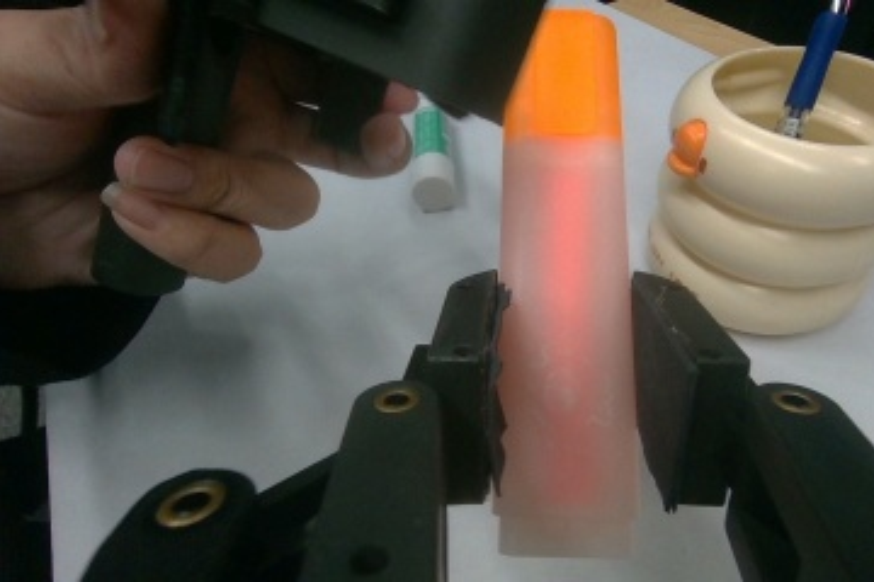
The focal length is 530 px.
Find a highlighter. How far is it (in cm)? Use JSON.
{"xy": [566, 500], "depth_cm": 8.2}
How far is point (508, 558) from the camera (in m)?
0.19
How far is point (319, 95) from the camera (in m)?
0.17
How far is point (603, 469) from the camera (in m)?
0.08
